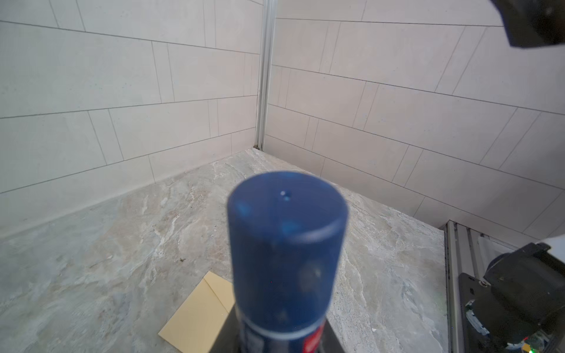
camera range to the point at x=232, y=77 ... 684 mm
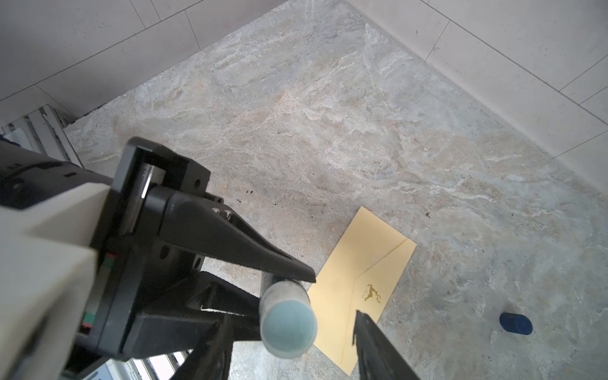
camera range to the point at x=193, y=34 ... 537 mm
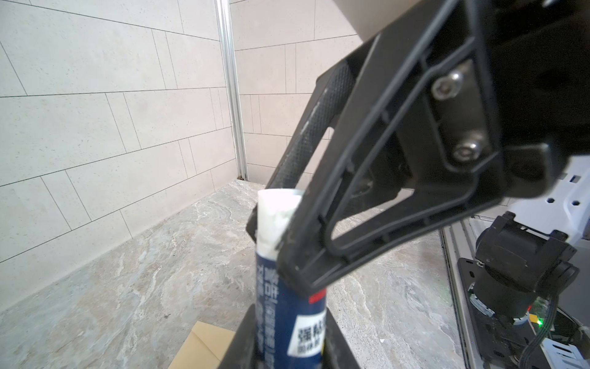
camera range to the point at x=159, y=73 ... 562 mm
